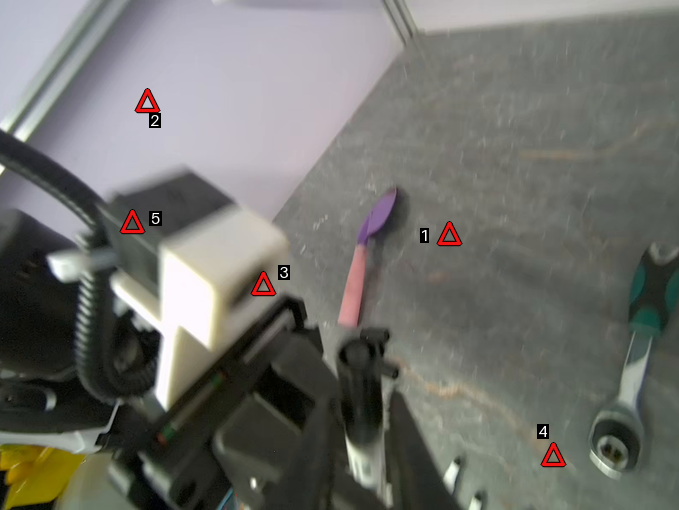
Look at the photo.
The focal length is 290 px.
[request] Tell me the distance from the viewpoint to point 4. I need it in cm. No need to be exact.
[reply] 20 cm
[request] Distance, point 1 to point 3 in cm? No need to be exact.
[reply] 29 cm
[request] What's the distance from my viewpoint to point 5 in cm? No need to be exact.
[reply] 8 cm
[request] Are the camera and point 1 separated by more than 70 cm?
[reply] no
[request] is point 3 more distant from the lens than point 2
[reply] no
